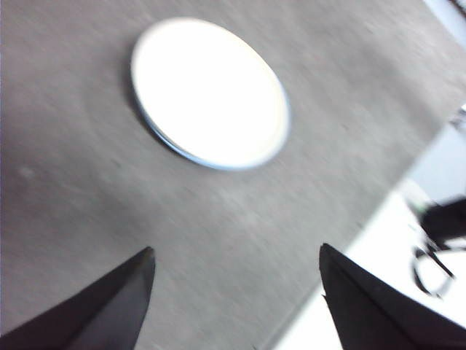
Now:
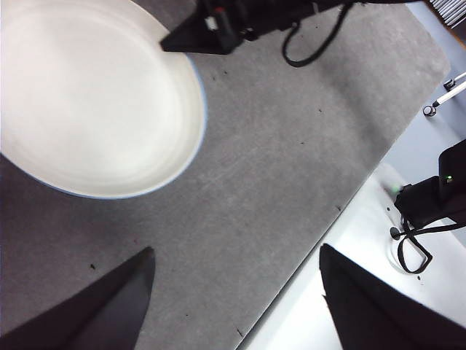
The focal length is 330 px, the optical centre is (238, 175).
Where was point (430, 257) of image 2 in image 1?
[454, 277]
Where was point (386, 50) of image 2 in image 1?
[414, 62]
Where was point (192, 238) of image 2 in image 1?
[212, 254]
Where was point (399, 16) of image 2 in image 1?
[429, 28]
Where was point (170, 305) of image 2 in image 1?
[190, 322]
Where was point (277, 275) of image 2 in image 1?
[295, 295]
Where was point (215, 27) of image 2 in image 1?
moved
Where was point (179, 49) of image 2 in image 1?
moved
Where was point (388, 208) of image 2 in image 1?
[411, 228]
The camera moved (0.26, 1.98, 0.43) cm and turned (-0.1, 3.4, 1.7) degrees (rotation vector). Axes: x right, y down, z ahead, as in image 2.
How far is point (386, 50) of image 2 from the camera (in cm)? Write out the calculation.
Same point in image 1: (414, 62)
Lens distortion: small
With the camera's turn undone = (414, 62) rotated by (0.1, -3.4, -1.7) degrees = (386, 60)
Disparity in y = 60 − 50 = 10 px
Pixels from centre = 60 − 175 = -115 px
Depth = (focal length × move down − pixels from centre × move ahead) ÷ disparity = (330 × 1.98 − (-115) × 0.43) ÷ 10 = (653.4 − (-49.45)) ÷ 10 = 702.85 ÷ 10 = 70.3 cm
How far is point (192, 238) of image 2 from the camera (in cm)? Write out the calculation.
Same point in image 1: (212, 254)
Lens distortion: small
With the camera's turn undone = (212, 254) rotated by (0.1, -3.4, -1.7) degrees = (195, 255)
Disparity in y = 255 − 238 = 17 px
Pixels from centre = 255 − 175 = 80 px
Depth = (focal length × move down − pixels from centre × move ahead) ÷ disparity = (330 × 1.98 − 80 × 0.43) ÷ 17 = (653.4 − 34.4) ÷ 17 = 619 ÷ 17 = 36.4 cm
